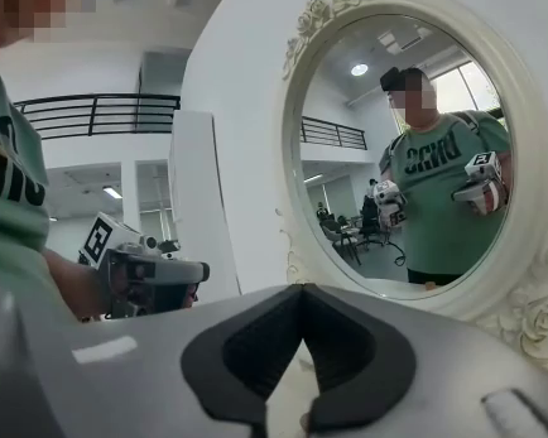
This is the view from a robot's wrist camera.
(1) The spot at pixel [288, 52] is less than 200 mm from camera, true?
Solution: No
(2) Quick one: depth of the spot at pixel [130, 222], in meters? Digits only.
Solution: 2.607
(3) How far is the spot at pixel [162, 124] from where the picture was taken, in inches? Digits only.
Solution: 119.8
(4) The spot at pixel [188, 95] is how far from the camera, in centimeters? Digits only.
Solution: 212.8
